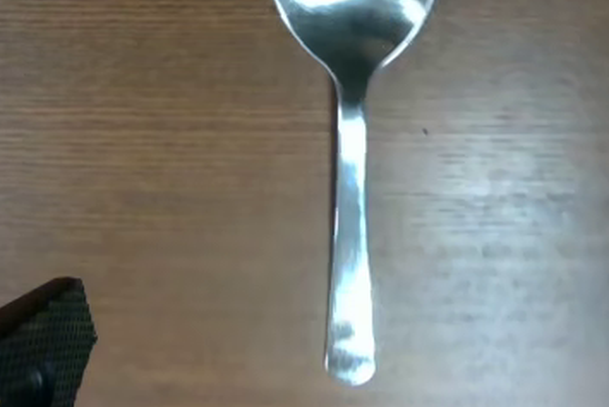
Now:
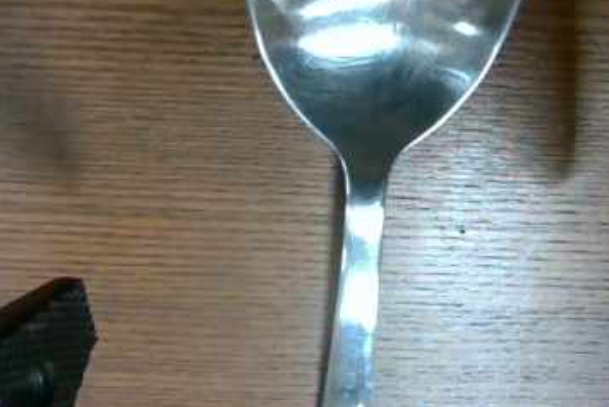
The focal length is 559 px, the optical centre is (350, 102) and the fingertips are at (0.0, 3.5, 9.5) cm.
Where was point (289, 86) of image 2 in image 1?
[293, 26]
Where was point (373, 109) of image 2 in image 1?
[353, 39]
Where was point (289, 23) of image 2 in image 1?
out of view
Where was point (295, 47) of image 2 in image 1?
out of view
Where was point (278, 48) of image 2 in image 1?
out of view
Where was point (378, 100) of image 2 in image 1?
[354, 32]
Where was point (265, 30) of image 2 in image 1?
out of view
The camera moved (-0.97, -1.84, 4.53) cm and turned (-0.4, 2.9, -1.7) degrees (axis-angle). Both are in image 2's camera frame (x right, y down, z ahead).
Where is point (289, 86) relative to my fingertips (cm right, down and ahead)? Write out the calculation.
Same point in image 1: (293, 26)
Lens distortion: small
Corrected for the turn = (293, 26) rotated by (0.4, -2.9, 1.7) degrees = (267, 19)
Disparity in y = 19 - 86 = -67 px
Pixels from centre = 19 - 102 = -83 px
Depth = (focal length · move down - pixels from centre · move ahead) / disparity = (559 · (-1.84) - (-83) · 4.53) / (-67) = (-1028.56 - (-375.99)) / (-67) = -652.57 / (-67) = 9.7 cm
Right of the camera = (x - centre x) · depth / focal length = (289 - 350) · 9.7 / 559 = -1.1 cm
Down from the camera = (y - centre y) · depth / focal length = (86 - 102) · 9.7 / 559 = -0.3 cm
Offset = (right, down, depth) - fingertips = (-1.1, -0.3, 9.7) - (0.0, 3.5, 9.5) = (-1.1, -3.8, 0.2) cm
Between the fingers? no
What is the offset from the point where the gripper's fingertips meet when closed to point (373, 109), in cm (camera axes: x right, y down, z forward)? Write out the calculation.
Same point in image 1: (353, 39)
Lens distortion: small
Corrected for the turn = (353, 39) rotated by (0.4, -2.9, 1.7) degrees = (327, 35)
Disparity in y = 35 - 109 = -74 px
Pixels from centre = 35 - 102 = -67 px
Depth = (focal length · move down - pixels from centre · move ahead) / disparity = (559 · (-1.84) - (-67) · 4.53) / (-74) = (-1028.56 - (-303.51)) / (-74) = -725.05 / (-74) = 9.8 cm
Right of the camera = (x - centre x) · depth / focal length = (373 - 350) · 9.8 / 559 = 0.4 cm
Down from the camera = (y - centre y) · depth / focal length = (109 - 102) · 9.8 / 559 = 0.1 cm
Offset = (right, down, depth) - fingertips = (0.4, 0.1, 9.8) - (0.0, 3.5, 9.5) = (0.4, -3.4, 0.3) cm
Between the fingers? no
